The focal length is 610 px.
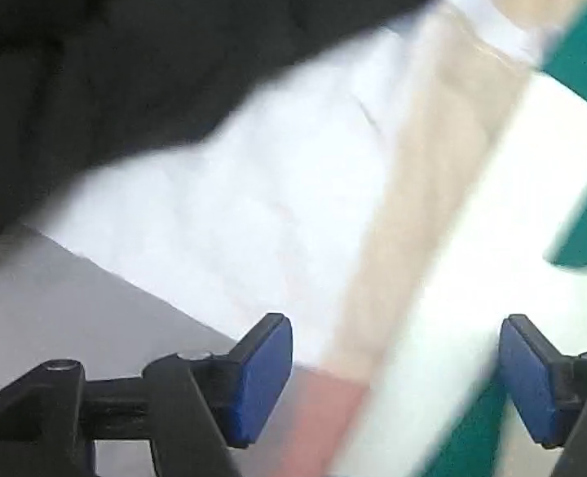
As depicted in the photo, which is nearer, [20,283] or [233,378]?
[233,378]

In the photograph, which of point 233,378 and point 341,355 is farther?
point 341,355

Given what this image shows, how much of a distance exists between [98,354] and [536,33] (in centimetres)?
27.6

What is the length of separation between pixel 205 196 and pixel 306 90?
0.248ft

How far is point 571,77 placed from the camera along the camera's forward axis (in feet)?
0.846

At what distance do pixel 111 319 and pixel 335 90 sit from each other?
14.6cm

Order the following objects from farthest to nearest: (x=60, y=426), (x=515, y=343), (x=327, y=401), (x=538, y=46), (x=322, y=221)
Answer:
1. (x=538, y=46)
2. (x=322, y=221)
3. (x=327, y=401)
4. (x=515, y=343)
5. (x=60, y=426)

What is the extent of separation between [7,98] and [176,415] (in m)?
0.182

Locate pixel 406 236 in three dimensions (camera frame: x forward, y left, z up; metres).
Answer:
(0.240, -0.045, 0.001)

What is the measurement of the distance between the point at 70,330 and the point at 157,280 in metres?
0.040

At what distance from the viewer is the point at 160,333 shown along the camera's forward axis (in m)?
0.220

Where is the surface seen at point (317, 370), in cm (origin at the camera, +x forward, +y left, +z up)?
(21.1, -0.8, -4.6)

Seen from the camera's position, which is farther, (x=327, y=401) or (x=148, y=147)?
(x=148, y=147)

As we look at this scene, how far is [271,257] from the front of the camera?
236mm

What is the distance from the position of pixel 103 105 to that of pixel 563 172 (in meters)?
0.190

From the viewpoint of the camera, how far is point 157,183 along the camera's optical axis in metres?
0.253

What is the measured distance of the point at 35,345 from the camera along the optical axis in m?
0.215

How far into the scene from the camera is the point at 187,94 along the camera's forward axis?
260mm

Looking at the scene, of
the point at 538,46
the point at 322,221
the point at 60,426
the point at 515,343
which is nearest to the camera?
the point at 60,426

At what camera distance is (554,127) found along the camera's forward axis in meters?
0.241

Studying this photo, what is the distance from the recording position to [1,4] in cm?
20.4

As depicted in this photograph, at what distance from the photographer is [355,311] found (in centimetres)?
22.3

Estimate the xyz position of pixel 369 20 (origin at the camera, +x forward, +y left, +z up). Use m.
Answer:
(0.312, -0.039, 0.117)
